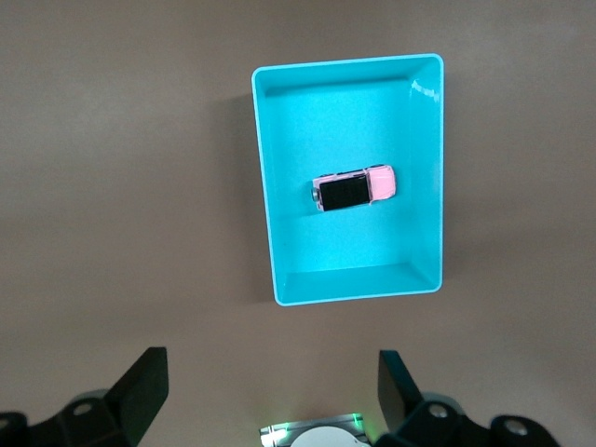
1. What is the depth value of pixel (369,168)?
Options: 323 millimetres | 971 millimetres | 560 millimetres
560 millimetres
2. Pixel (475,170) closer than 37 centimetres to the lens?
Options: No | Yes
No
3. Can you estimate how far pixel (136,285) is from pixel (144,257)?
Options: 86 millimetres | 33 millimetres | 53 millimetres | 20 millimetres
53 millimetres
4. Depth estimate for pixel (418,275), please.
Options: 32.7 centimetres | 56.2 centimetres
56.2 centimetres
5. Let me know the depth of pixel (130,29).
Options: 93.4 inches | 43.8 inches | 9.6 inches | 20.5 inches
20.5 inches
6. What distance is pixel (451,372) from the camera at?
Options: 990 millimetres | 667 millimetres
667 millimetres
